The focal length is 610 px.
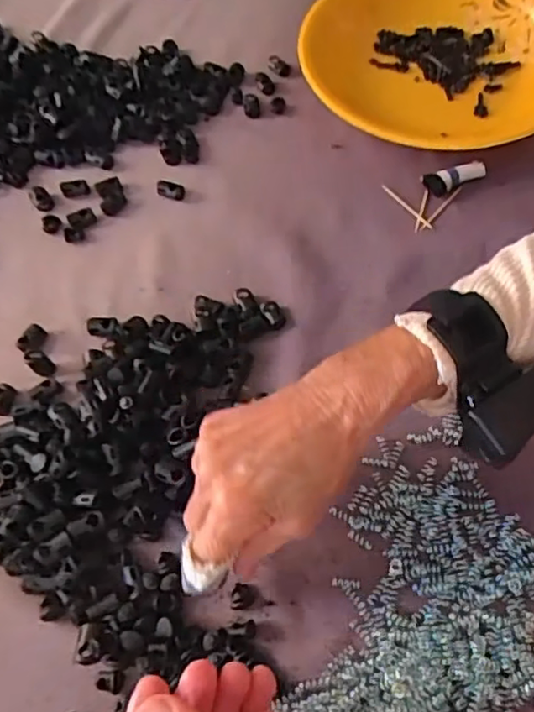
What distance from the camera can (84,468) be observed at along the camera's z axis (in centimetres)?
38.8

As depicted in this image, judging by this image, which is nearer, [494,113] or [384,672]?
[384,672]

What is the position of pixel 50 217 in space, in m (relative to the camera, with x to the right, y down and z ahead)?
(-0.160, -0.106, 0.521)

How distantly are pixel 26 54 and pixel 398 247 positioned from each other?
1.219 ft

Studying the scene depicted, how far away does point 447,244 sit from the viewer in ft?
1.492

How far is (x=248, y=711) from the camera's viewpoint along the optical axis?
27.7cm

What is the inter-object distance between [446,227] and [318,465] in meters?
0.261

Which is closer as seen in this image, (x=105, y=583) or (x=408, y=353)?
(x=408, y=353)

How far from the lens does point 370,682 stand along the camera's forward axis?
1.029 feet

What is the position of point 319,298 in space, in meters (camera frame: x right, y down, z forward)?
(0.042, -0.041, 0.446)

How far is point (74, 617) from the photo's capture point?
14.01 inches

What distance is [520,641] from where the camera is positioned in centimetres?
30.8

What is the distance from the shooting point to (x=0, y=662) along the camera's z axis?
0.362 m

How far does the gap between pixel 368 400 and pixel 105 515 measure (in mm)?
180

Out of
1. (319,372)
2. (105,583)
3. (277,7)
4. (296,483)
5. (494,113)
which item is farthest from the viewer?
(277,7)

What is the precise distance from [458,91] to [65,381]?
408 millimetres

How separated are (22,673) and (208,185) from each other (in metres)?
0.367

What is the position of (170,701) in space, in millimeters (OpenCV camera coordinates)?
(-36, 140, 250)

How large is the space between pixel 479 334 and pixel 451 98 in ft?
1.051

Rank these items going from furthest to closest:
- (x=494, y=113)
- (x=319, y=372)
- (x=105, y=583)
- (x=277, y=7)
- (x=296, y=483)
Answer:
1. (x=277, y=7)
2. (x=494, y=113)
3. (x=105, y=583)
4. (x=319, y=372)
5. (x=296, y=483)

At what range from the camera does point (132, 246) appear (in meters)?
0.499

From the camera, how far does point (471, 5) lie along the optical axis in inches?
22.52
